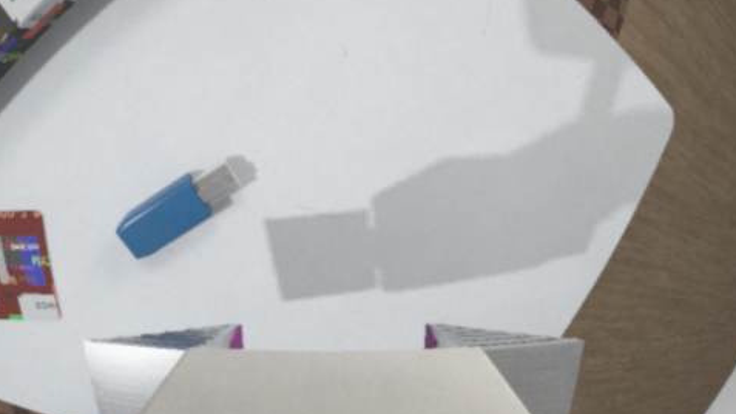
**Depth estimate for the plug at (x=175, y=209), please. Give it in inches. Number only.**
6.1

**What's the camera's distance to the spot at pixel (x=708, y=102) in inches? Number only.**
54.0

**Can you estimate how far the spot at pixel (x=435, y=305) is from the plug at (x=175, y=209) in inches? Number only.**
5.6

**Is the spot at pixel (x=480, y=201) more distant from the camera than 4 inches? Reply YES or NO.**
YES

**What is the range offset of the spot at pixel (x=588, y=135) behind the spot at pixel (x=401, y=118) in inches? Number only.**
1.6

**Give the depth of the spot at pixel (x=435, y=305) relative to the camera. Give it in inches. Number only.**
9.1

